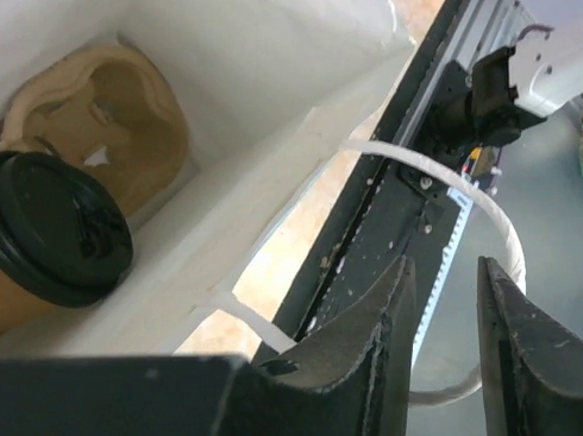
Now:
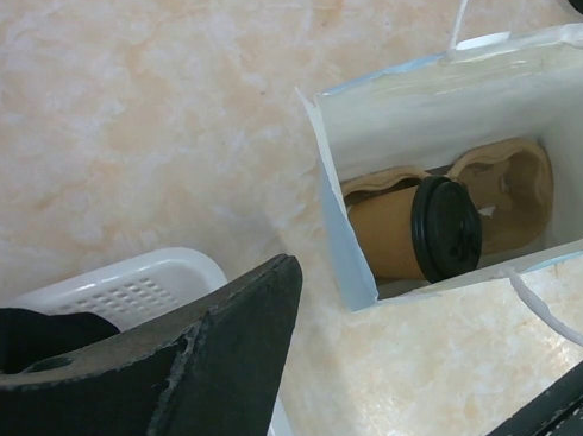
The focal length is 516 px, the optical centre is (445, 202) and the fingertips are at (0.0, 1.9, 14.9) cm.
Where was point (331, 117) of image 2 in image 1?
out of view
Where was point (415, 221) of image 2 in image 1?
out of view
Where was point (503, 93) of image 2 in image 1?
out of view
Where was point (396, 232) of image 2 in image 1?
out of view
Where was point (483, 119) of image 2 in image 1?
[17, 41]
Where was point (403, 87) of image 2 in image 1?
out of view
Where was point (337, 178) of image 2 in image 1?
out of view
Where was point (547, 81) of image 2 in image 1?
out of view
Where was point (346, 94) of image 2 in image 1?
out of view
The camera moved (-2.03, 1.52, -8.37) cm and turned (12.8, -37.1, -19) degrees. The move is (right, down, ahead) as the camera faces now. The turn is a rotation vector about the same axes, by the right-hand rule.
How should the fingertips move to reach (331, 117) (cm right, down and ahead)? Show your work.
Same point in image 1: out of view, so can't triangulate
Depth ≈ 29.2 cm
Right of the camera = (x − centre x) × depth / focal length = (331 − 445) × 29.2 / 516 = -6.5 cm
Down from the camera = (y − centre y) × depth / focal length = (117 − 202) × 29.2 / 516 = -4.8 cm
From the fingertips = (right, down, depth) − fingertips = (-6.5, -4.8, 29.2) − (0.0, 1.9, 14.9) = (-6.5, -6.7, 14.3) cm
Between the fingers? no
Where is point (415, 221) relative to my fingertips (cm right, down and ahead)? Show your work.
Same point in image 1: out of view, so can't triangulate
Depth ≈ 38.4 cm
Right of the camera = (x − centre x) × depth / focal length = (415 − 445) × 38.4 / 516 = -2.2 cm
Down from the camera = (y − centre y) × depth / focal length = (221 − 202) × 38.4 / 516 = 1.4 cm
From the fingertips = (right, down, depth) − fingertips = (-2.2, 1.4, 38.4) − (0.0, 1.9, 14.9) = (-2.2, -0.5, 23.5) cm
Between the fingers? no
